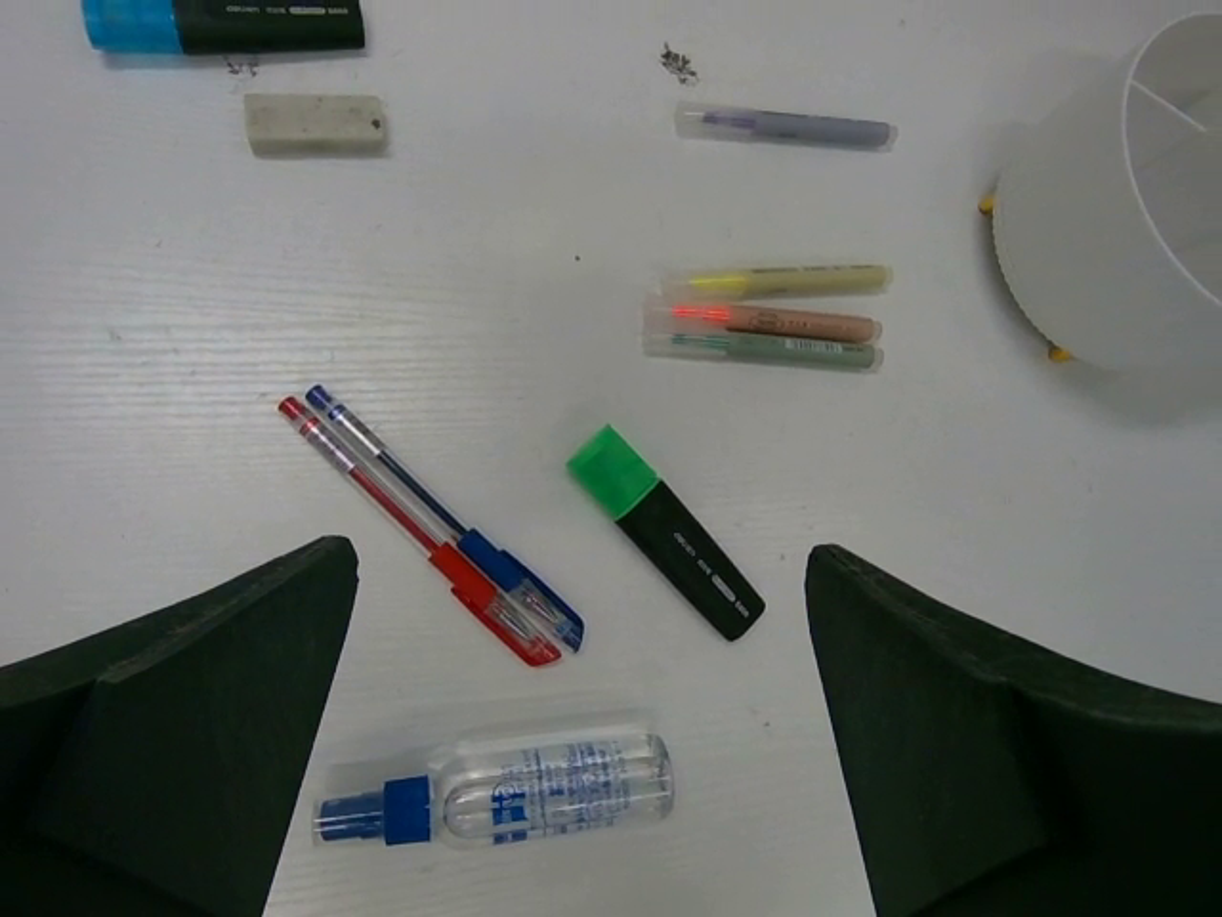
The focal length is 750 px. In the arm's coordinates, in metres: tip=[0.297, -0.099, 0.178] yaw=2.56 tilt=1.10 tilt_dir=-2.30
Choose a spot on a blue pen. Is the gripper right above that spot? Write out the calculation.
Blue pen: pixel (503, 568)
Going straight down, the gripper lands at: (485, 588)
Error right in the picture ~ 0.007 m
Error up in the picture ~ 0.008 m
Picture right, in the arm's axes = (cos(yaw), sin(yaw)) = (cos(2.56), sin(2.56)) = (-0.836, 0.549)
Picture up, in the arm's axes = (-sin(yaw), cos(yaw)) = (-0.549, -0.836)
Move = error right * picture right + error up * picture up = 0.007 * (-0.836, 0.549) + 0.008 * (-0.549, -0.836) = (-0.010, -0.003) m
Goal = tip + move = (0.297, -0.099) + (-0.010, -0.003) = (0.287, -0.102) m
Distance to move = sqrt((-0.010)**2 + (-0.003)**2) = 0.010 m
Lined up (within 0.02 m)? 0.010 < 0.02, so yes
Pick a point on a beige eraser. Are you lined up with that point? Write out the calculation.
Beige eraser: pixel (287, 125)
Going straight down, the gripper lands at: (485, 588)
Error right in the picture ~ -0.088 m
Error up in the picture ~ 0.185 m
Picture right, in the arm's axes = (cos(yaw), sin(yaw)) = (cos(2.56), sin(2.56)) = (-0.836, 0.549)
Picture up, in the arm's axes = (-sin(yaw), cos(yaw)) = (-0.549, -0.836)
Move = error right * picture right + error up * picture up = -0.088 * (-0.836, 0.549) + 0.185 * (-0.549, -0.836) = (-0.028, -0.203) m
Goal = tip + move = (0.297, -0.099) + (-0.028, -0.203) = (0.269, -0.302) m
Distance to move = sqrt((-0.028)**2 + (-0.203)**2) = 0.205 m
Lined up (within 0.02 m)? 0.205 >= 0.02, so no
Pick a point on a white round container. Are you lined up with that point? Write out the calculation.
White round container: pixel (1110, 191)
Going straight down, the gripper lands at: (485, 588)
Error right in the picture ~ 0.241 m
Error up in the picture ~ 0.161 m
Picture right, in the arm's axes = (cos(yaw), sin(yaw)) = (cos(2.56), sin(2.56)) = (-0.836, 0.549)
Picture up, in the arm's axes = (-sin(yaw), cos(yaw)) = (-0.549, -0.836)
Move = error right * picture right + error up * picture up = 0.241 * (-0.836, 0.549) + 0.161 * (-0.549, -0.836) = (-0.290, -0.002) m
Goal = tip + move = (0.297, -0.099) + (-0.290, -0.002) = (0.007, -0.101) m
Distance to move = sqrt((-0.290)**2 + (-0.002)**2) = 0.290 m
Lined up (within 0.02 m)? 0.290 >= 0.02, so no
